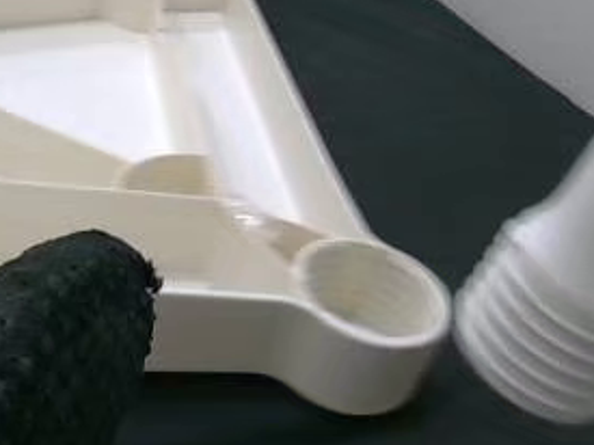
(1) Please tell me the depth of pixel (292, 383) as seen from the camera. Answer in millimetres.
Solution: 303 millimetres
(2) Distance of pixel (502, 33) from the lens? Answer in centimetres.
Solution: 73.2 centimetres
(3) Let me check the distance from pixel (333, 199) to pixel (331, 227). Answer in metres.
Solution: 0.013 metres
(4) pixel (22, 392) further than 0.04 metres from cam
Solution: yes
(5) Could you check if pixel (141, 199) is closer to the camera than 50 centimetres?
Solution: yes
